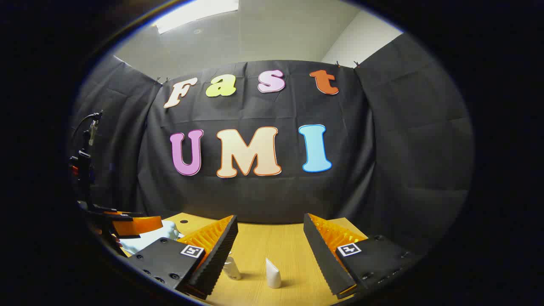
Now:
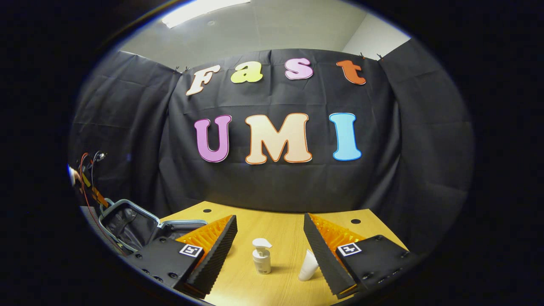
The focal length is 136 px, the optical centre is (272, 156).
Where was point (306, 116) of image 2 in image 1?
[275, 130]
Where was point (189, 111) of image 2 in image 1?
[166, 124]
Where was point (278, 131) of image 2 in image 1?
[247, 145]
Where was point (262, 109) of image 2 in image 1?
[233, 124]
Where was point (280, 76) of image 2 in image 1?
[253, 89]
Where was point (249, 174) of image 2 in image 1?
[221, 187]
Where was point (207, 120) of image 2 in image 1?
[181, 134]
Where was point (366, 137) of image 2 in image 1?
[337, 148]
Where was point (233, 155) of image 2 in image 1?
[205, 169]
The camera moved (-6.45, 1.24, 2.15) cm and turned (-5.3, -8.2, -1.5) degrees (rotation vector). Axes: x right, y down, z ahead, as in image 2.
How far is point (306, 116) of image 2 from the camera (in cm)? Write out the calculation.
Match in image 1: (275, 130)
Lens distortion: too large to triangulate
Depth by eye ≈ 77.7 cm
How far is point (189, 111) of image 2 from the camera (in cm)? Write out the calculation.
Match in image 1: (166, 124)
Lens distortion: too large to triangulate
Depth by eye ≈ 95.4 cm
